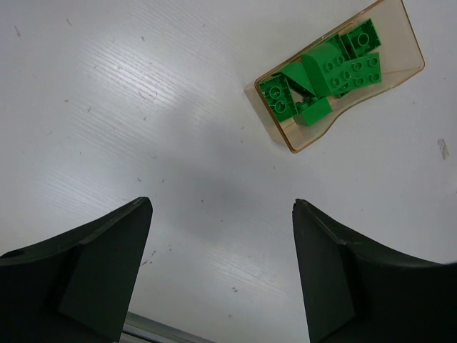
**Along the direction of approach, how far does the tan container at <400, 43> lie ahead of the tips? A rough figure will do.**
About 9 in

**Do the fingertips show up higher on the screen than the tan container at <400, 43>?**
No

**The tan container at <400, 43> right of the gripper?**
Yes

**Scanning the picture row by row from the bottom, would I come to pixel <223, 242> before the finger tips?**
Yes

